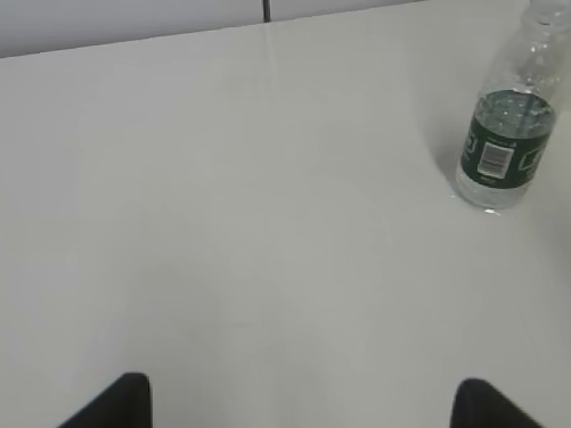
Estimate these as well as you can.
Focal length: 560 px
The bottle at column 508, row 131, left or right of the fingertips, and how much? right: 0.155 metres
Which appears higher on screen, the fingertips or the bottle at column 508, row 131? the bottle at column 508, row 131
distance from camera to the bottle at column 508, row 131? about 0.420 metres
